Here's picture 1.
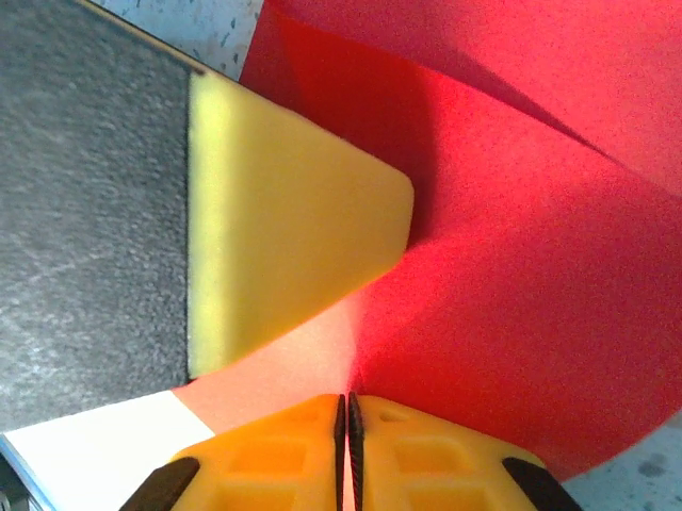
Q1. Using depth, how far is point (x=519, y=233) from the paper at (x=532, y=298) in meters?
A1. The Euclidean distance from point (x=519, y=233) to the paper at (x=532, y=298) measures 0.011 metres.

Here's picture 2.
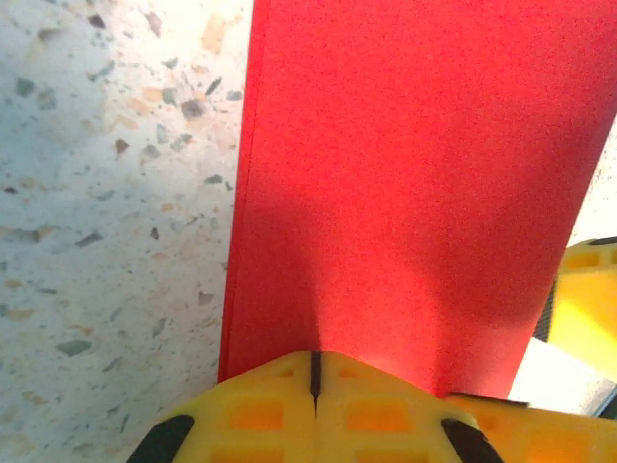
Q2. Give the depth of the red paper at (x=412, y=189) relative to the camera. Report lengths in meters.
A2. Along the camera's viewing axis, the red paper at (x=412, y=189) is 0.090 metres out.

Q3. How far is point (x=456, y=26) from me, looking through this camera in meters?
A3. The camera is separated from point (x=456, y=26) by 0.080 metres.

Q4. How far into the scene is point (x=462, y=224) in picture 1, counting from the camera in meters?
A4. The z-distance from the camera to point (x=462, y=224) in picture 1 is 0.070 metres.

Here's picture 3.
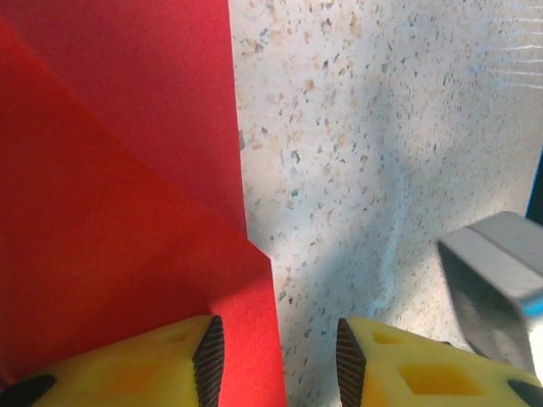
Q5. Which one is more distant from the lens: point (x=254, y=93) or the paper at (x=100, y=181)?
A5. Comparing the paper at (x=100, y=181) and point (x=254, y=93), the more distant object is point (x=254, y=93).

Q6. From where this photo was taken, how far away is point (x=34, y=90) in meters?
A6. Point (x=34, y=90) lies at roughly 0.056 metres from the camera.

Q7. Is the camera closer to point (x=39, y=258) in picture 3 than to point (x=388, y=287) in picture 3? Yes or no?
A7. yes

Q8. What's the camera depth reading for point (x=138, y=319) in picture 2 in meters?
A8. Seen from the camera, point (x=138, y=319) in picture 2 lies at a depth of 0.065 metres.

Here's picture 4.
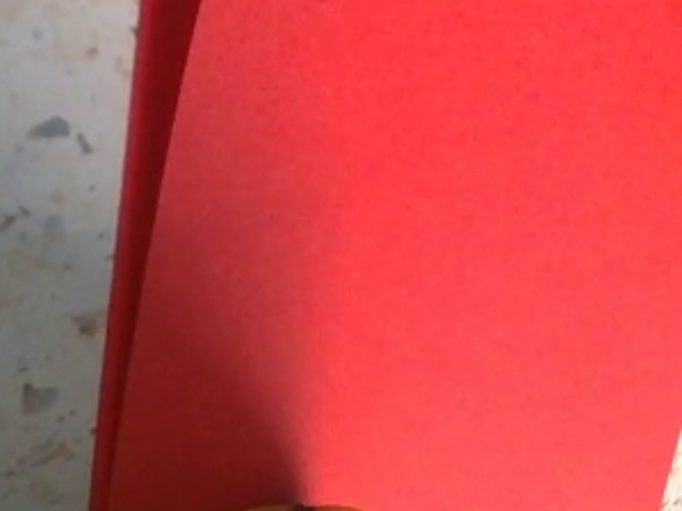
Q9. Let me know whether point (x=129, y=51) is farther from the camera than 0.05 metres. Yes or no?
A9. yes

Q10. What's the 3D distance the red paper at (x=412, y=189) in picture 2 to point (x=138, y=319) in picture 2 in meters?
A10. The estimated distance from point (x=138, y=319) in picture 2 to the red paper at (x=412, y=189) in picture 2 is 0.063 metres.

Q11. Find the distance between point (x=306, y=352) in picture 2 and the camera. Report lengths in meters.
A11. Point (x=306, y=352) in picture 2 sits 0.087 metres from the camera.

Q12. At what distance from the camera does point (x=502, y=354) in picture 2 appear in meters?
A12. The depth at point (x=502, y=354) in picture 2 is 0.128 metres.

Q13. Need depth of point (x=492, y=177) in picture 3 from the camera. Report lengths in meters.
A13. Point (x=492, y=177) in picture 3 appears at a camera distance of 0.309 metres.

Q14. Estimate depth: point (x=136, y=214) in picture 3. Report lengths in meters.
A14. By my estimate, point (x=136, y=214) in picture 3 is 0.073 metres from the camera.

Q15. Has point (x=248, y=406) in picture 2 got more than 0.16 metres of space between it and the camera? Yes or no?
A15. no

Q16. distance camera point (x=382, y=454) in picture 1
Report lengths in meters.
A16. The estimated depth of point (x=382, y=454) in picture 1 from the camera is 0.064 metres.

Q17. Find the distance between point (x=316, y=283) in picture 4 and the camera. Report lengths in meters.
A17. Looking through the camera, point (x=316, y=283) in picture 4 is about 0.083 metres away.

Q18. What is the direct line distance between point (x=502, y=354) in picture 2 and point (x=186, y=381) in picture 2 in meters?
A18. Measured in 3D, the distance from point (x=502, y=354) in picture 2 to point (x=186, y=381) in picture 2 is 0.103 metres.

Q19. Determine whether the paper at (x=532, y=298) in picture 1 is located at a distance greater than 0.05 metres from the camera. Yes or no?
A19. yes

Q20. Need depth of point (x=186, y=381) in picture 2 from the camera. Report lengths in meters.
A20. The z-distance from the camera to point (x=186, y=381) in picture 2 is 0.075 metres.

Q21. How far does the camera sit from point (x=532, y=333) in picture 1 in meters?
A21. The depth of point (x=532, y=333) in picture 1 is 0.068 metres.

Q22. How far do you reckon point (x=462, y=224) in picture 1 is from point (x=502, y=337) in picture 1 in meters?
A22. Going straight from point (x=462, y=224) in picture 1 to point (x=502, y=337) in picture 1 covers 0.020 metres.

